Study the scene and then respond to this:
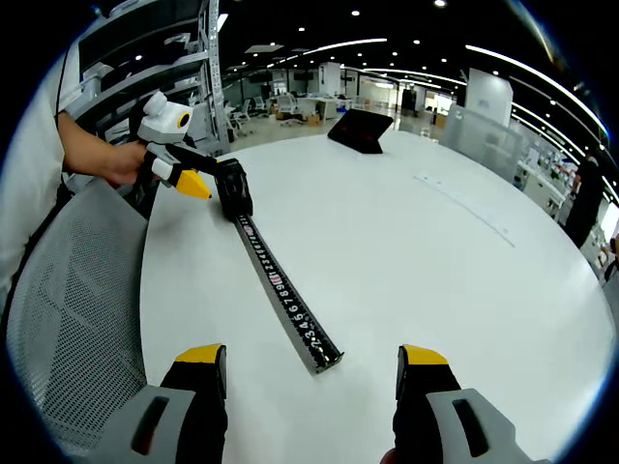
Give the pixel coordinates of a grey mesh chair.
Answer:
(68, 320)

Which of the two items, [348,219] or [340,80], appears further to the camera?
[340,80]

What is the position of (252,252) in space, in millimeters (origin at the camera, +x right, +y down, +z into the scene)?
(-75, 10, 248)

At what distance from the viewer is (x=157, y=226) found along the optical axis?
0.998 ft

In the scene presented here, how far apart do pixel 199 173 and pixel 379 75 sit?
6330mm

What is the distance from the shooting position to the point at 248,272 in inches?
8.90

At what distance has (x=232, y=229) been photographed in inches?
11.07

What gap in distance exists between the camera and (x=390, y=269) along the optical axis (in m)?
0.227

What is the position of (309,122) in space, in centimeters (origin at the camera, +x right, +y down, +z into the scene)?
(-5.8, -265.7, 386.1)

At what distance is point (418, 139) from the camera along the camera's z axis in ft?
2.251

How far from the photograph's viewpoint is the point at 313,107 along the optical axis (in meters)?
3.836

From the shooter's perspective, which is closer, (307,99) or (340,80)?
(307,99)

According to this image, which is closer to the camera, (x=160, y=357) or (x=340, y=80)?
(x=160, y=357)

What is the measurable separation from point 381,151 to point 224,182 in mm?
444

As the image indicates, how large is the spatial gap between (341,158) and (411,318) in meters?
0.408

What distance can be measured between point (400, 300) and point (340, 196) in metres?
0.202

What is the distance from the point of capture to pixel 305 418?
4.69 inches

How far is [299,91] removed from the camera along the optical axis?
4720mm
